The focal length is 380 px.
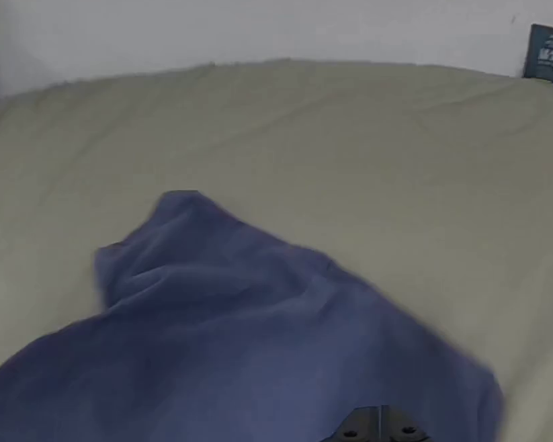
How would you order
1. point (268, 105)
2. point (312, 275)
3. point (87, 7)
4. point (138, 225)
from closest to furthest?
point (312, 275) < point (138, 225) < point (268, 105) < point (87, 7)

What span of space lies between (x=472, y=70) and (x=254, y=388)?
832 millimetres

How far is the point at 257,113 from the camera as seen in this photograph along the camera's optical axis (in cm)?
58.6

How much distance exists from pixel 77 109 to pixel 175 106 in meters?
0.291

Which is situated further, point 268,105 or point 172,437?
point 268,105

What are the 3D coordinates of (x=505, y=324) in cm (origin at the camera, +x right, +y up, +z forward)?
(16.2, -7.5, 23.1)

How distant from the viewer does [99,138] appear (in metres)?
0.604

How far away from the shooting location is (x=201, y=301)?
0.284 m

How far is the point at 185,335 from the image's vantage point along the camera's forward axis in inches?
10.37

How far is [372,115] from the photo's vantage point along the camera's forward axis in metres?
0.537

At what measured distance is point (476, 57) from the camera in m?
0.799

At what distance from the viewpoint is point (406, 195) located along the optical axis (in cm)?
36.6

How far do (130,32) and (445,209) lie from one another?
104.5 centimetres

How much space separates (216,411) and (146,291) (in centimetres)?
11.5

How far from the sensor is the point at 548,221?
303mm

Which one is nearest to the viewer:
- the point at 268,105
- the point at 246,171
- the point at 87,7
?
the point at 246,171

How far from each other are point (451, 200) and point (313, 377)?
231mm

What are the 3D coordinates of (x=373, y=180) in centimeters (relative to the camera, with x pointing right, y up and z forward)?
(10.2, 4.4, 39.7)

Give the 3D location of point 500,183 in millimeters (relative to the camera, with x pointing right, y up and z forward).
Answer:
(239, 45, 362)

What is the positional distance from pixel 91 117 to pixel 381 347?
713mm

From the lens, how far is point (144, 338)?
0.865 ft

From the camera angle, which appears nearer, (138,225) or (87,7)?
(138,225)

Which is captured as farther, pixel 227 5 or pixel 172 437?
pixel 227 5
